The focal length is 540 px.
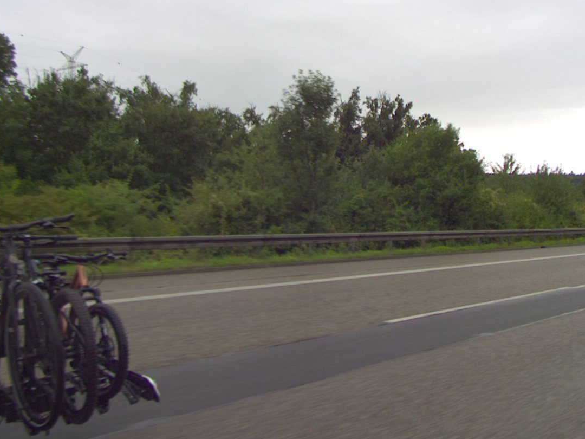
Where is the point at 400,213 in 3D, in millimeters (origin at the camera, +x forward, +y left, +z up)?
(24923, -5021, 272)

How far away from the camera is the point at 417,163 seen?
25821 millimetres

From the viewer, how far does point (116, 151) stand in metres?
39.2

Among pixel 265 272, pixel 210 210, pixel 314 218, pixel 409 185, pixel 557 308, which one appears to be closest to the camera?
pixel 557 308

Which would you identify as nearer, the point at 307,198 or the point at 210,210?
the point at 210,210

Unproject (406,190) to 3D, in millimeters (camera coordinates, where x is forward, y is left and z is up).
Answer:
(26431, -5619, 1387)

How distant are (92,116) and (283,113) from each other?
26885mm

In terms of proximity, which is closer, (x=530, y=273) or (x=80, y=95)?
(x=530, y=273)

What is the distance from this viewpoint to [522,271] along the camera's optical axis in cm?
1402

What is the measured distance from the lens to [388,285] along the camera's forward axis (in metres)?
11.1

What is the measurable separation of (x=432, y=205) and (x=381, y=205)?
9.71ft

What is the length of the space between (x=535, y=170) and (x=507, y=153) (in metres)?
2.45

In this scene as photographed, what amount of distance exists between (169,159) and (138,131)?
11.0ft

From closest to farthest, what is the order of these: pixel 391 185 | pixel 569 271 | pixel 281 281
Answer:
pixel 281 281
pixel 569 271
pixel 391 185

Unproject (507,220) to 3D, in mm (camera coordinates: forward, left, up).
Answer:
(30774, -12296, -30)

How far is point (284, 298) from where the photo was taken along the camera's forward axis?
925cm

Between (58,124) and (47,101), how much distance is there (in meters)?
2.16

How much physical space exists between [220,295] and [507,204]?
2498 centimetres

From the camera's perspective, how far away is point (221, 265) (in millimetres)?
13988

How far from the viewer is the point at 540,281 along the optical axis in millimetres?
12120

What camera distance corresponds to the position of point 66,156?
133ft

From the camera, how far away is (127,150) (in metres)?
39.7

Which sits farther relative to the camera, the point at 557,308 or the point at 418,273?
the point at 418,273
